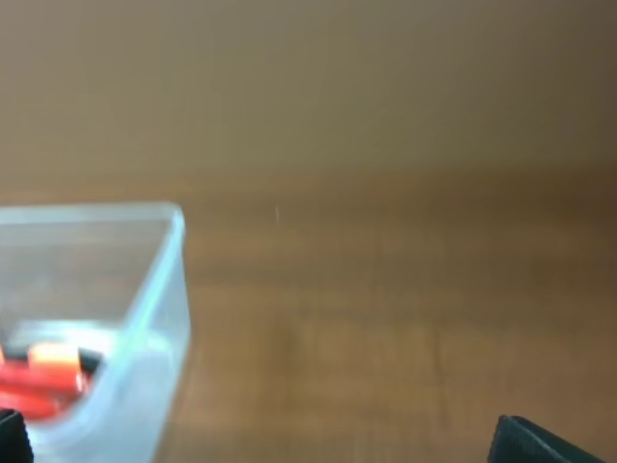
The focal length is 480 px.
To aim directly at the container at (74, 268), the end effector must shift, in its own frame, down.
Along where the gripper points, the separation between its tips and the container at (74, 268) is 24.9cm.
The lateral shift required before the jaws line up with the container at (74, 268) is 14.1cm to the left.
